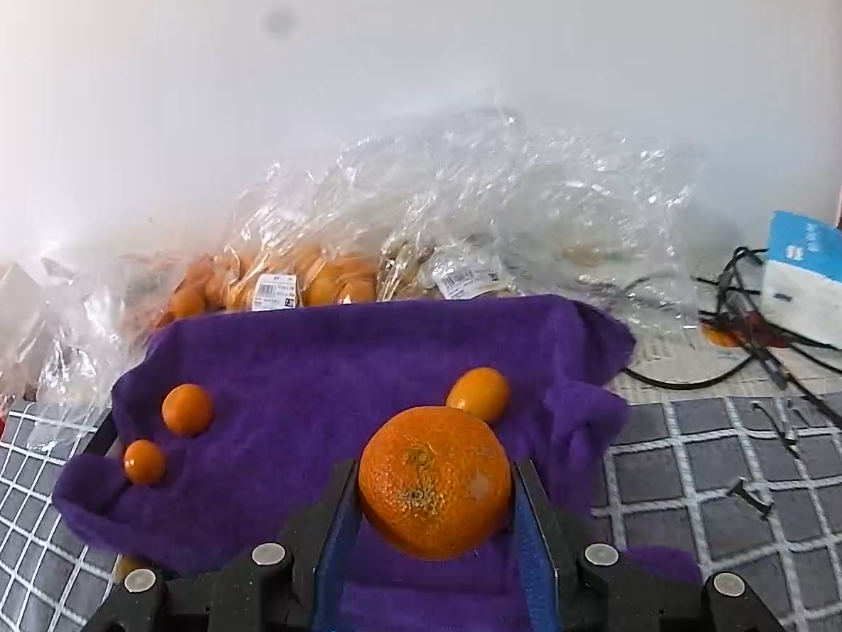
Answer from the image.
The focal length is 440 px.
The large orange at x=435, y=480 is the target; the vertical direction the towel at x=301, y=384 needs to travel in the image is down.
In this photo, the way the large orange at x=435, y=480 must go, left or right, to reach the towel at x=301, y=384 is left.
the depth move for the towel at x=301, y=384 to reach the large orange at x=435, y=480, relative to the camera, is closer
